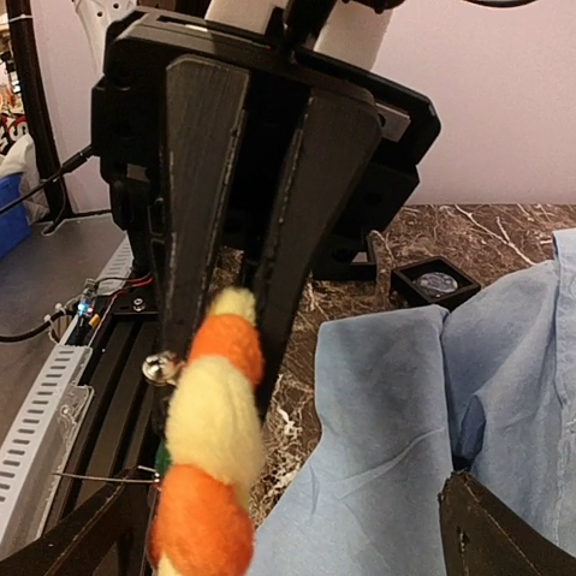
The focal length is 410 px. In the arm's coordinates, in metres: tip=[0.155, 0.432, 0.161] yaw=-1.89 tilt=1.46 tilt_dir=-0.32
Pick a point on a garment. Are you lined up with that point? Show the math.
Garment: at (563, 380)
Going straight down, the gripper lands: below the picture
Offset right in the picture ≈ 0.139 m
Offset up in the picture ≈ 0.074 m
Picture right, in the arm's axes = (cos(yaw), sin(yaw)) = (cos(-1.89), sin(-1.89)) = (-0.314, -0.949)
Picture up, in the arm's axes = (-sin(yaw), cos(yaw)) = (0.949, -0.314)
Move = offset right × picture right + offset up × picture up = 0.139 × (-0.314, -0.949) + 0.074 × (0.949, -0.314) = (0.027, -0.155) m
Goal = tip + move = (0.155, 0.432) + (0.027, -0.155) = (0.182, 0.277) m
Distance to move = √(0.027² + (-0.155)²) = 0.157 m
Lined up (within 0.02 m)? 0.157 ≥ 0.02, so no
